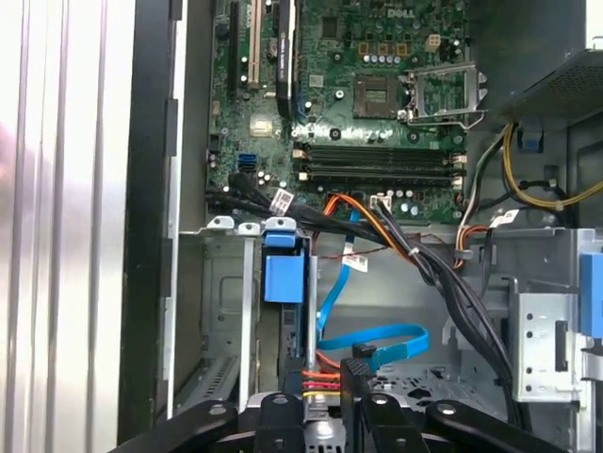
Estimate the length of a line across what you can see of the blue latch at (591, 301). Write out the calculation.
Real size ~ 4.5 cm
Opposite edges: (591, 253), (591, 336)
Apparent size = 336 - 253 = 83 px
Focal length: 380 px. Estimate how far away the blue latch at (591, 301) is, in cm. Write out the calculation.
Depth = focal length * real size / apparent size = 380 * 4.5 / 83 = 20.6 cm
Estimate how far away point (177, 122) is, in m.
0.203
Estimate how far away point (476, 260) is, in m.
0.325
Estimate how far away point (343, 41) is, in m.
0.360
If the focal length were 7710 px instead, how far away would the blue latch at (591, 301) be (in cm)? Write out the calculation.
Depth = focal length * real size / apparent size = 7710 * 4.5 / 83 = 418.0 cm
